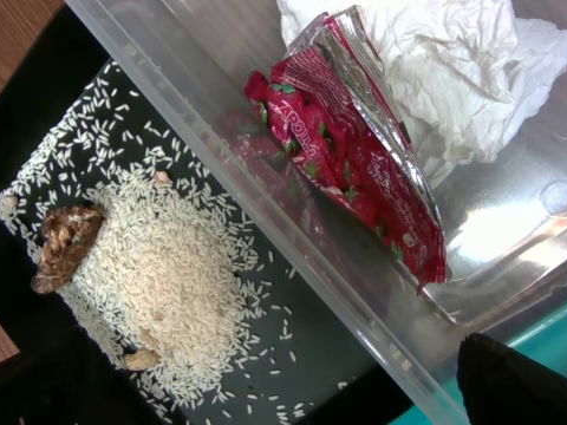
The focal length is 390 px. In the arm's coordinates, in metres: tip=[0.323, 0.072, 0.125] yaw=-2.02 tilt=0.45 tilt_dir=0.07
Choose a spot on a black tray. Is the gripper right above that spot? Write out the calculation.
Black tray: at (65, 60)
Going straight down, the gripper lands at: (327, 257)
Gap right in the image ≈ -0.156 m
Gap up in the image ≈ 0.115 m
Image right, in the arm's axes = (cos(yaw), sin(yaw)) = (cos(-2.02), sin(-2.02)) = (-0.434, -0.901)
Image up, in the arm's axes = (-sin(yaw), cos(yaw)) = (0.901, -0.434)
Move = gap right · image right + gap up · image up = -0.156 · (-0.434, -0.901) + 0.115 · (0.901, -0.434) = (0.171, 0.091) m
New position = tip + move = (0.323, 0.072) + (0.171, 0.091) = (0.494, 0.163) m
Length of the move = √(0.171² + 0.091²) = 0.194 m
Lined up (within 0.02 m)? 0.194 ≥ 0.02, so no
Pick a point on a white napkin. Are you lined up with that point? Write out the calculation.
White napkin: at (477, 60)
Going straight down, the gripper lands at: (327, 257)
Gap right in the image ≈ 0.066 m
Gap up in the image ≈ 0.095 m
Image right, in the arm's axes = (cos(yaw), sin(yaw)) = (cos(-2.02), sin(-2.02)) = (-0.434, -0.901)
Image up, in the arm's axes = (-sin(yaw), cos(yaw)) = (0.901, -0.434)
Move = gap right · image right + gap up · image up = 0.066 · (-0.434, -0.901) + 0.095 · (0.901, -0.434) = (0.057, -0.101) m
New position = tip + move = (0.323, 0.072) + (0.057, -0.101) = (0.380, -0.029) m
Length of the move = √(0.057² + (-0.101)²) = 0.116 m
Lined up (within 0.02 m)? 0.116 ≥ 0.02, so no
